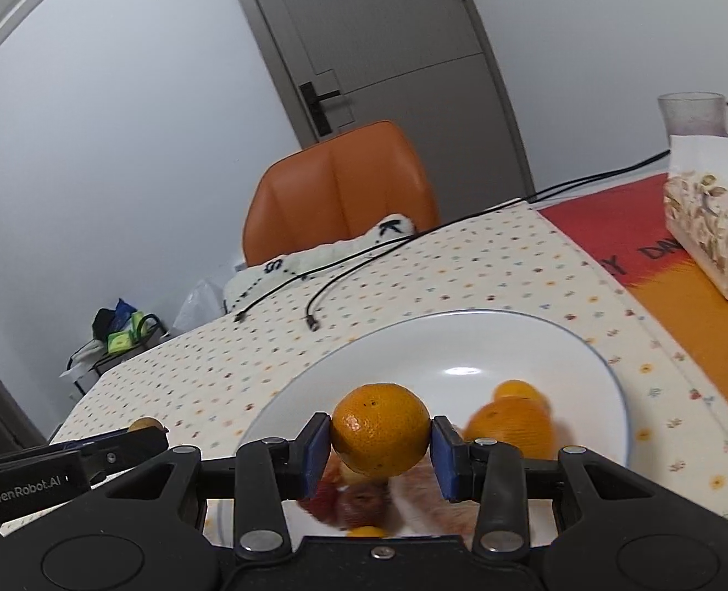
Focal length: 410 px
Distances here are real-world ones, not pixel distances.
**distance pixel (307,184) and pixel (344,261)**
42 cm

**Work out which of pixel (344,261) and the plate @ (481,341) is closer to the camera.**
the plate @ (481,341)

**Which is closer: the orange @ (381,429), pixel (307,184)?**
the orange @ (381,429)

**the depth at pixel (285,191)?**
92 cm

